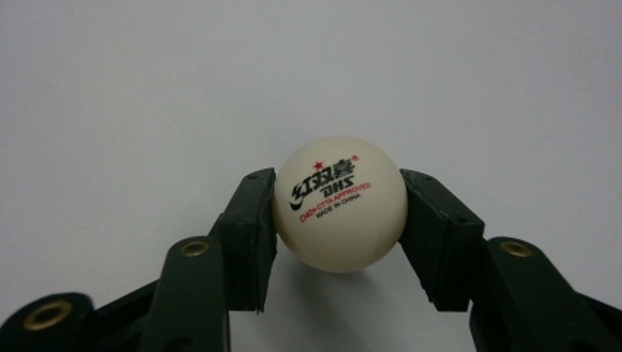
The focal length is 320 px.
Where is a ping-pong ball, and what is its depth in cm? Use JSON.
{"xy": [339, 201], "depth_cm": 6.9}
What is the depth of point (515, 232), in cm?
13.9
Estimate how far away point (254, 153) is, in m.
0.144
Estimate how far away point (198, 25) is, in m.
0.179
